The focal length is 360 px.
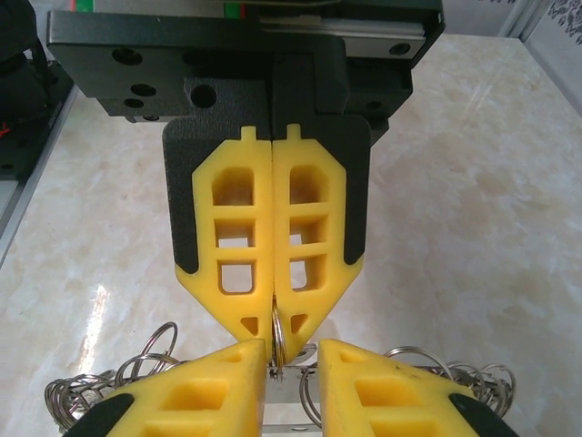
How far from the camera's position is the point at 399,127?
0.47 metres

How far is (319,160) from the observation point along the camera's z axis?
0.09m

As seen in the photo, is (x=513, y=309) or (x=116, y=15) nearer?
(x=116, y=15)

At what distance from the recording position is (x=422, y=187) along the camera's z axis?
1.351 ft

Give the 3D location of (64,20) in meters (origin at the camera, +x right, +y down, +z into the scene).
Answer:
(-0.052, -0.046, 0.081)

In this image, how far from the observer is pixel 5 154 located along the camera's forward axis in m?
0.37

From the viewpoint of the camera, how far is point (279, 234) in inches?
3.70

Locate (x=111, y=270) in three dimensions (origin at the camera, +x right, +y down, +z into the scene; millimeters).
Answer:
(-160, 43, 317)

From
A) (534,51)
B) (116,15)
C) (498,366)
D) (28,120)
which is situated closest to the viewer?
(116,15)

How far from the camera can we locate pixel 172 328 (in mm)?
294

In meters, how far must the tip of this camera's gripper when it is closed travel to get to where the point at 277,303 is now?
0.01

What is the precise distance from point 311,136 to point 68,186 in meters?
0.36

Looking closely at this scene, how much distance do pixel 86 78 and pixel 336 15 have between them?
6.9 cm

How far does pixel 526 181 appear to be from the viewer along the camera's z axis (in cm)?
43.4

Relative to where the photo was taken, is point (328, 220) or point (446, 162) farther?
point (446, 162)

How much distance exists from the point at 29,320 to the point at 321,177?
1.000 feet

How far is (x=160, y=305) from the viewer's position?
0.996 ft

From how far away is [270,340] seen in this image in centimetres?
9.9

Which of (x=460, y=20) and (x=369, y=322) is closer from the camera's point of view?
(x=369, y=322)

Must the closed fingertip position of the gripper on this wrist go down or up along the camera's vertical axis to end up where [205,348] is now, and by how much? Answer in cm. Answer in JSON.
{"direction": "down", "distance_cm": 6.6}

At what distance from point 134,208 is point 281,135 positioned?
30.9cm

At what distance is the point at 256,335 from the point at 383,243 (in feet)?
0.93

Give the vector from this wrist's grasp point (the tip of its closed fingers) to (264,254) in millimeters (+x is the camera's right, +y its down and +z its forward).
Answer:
(-8, -27, 1)

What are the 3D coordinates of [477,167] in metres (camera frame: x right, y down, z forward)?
(0.231, -0.067, 0.440)

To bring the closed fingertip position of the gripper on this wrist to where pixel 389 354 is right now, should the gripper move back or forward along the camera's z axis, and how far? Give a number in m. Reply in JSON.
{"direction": "forward", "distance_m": 0.201}

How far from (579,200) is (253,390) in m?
0.50

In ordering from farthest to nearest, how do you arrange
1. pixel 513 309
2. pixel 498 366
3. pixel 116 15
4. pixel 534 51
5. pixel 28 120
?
pixel 534 51 > pixel 28 120 > pixel 513 309 > pixel 498 366 > pixel 116 15
